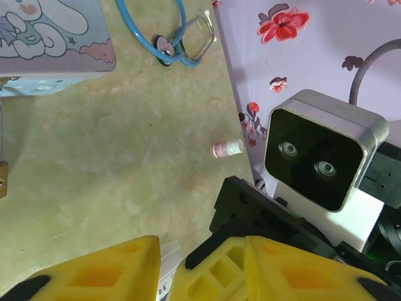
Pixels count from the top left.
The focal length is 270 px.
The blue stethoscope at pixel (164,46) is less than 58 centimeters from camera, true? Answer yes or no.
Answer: Yes.
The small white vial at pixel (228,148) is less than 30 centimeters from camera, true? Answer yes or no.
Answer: No.
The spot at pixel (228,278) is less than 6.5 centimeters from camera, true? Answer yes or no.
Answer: No.
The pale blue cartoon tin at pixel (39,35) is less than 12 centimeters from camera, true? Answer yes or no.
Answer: No.
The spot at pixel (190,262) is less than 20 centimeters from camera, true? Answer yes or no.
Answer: Yes.
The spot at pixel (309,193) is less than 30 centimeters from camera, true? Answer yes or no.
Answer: Yes.
